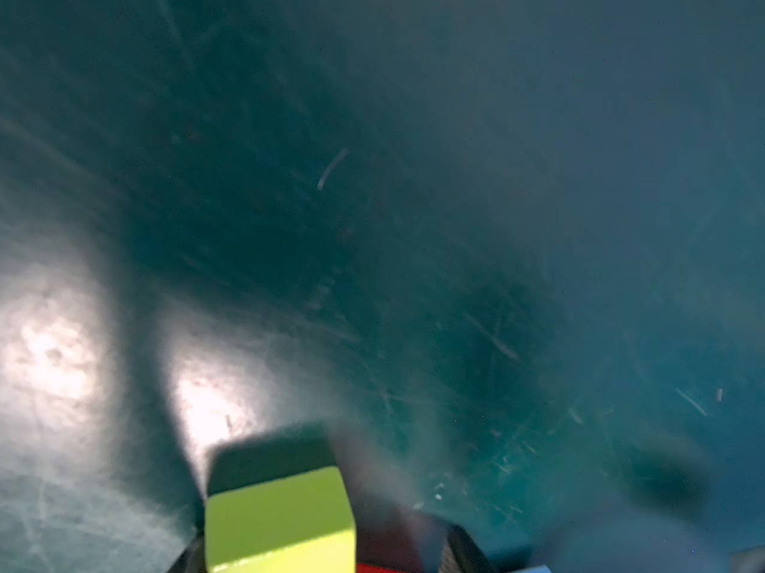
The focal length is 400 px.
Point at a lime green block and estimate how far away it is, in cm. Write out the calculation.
Location: (282, 525)
Opposite edges: (206, 550), (354, 550)
Size in the image = 354 - 206 = 148 px
Physical size ~ 3.0 cm
Distance from the camera = focal length * physical size / size in the image = 400 * 3.0 / 148 = 8.1 cm
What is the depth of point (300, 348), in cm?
7.3
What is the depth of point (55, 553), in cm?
8.5
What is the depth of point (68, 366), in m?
0.064
